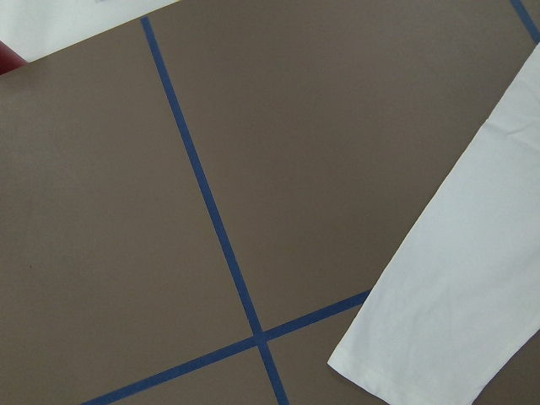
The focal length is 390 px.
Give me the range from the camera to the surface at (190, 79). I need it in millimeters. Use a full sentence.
The camera is separated from the surface at (190, 79) by 451 mm.

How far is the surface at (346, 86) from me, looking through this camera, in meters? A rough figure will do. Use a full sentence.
Measured from the camera, the surface at (346, 86) is 0.43 m away.

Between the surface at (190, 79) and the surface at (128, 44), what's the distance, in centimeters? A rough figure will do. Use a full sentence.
Taking depth into account, the surface at (190, 79) and the surface at (128, 44) are 9 cm apart.

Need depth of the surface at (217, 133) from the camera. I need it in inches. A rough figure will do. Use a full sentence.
From the viewpoint of this photo, the surface at (217, 133) is 17 in away.

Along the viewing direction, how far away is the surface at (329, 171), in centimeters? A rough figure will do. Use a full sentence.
The surface at (329, 171) sits 42 cm from the camera.

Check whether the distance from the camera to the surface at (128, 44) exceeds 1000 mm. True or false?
false

